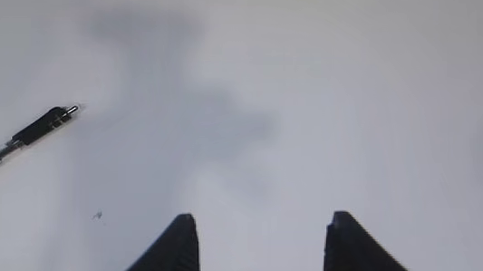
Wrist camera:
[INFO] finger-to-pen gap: 0.32 m
